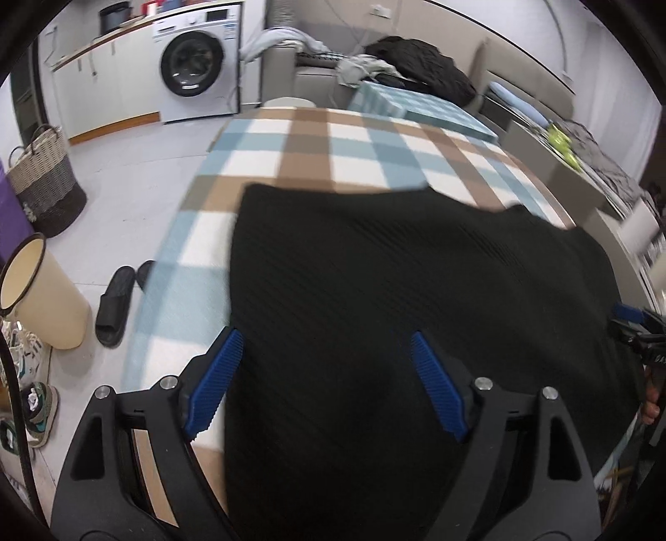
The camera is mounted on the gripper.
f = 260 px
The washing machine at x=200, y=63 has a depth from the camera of 133.0 cm.
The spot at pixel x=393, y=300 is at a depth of 18.7 cm.
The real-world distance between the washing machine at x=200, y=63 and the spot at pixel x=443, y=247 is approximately 213.2 cm.
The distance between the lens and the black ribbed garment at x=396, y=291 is 19.2 cm.
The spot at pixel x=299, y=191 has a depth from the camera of 25.1 cm.
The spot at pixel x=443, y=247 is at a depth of 22.6 cm.
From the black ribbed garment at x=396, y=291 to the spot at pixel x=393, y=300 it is 0.9 cm.
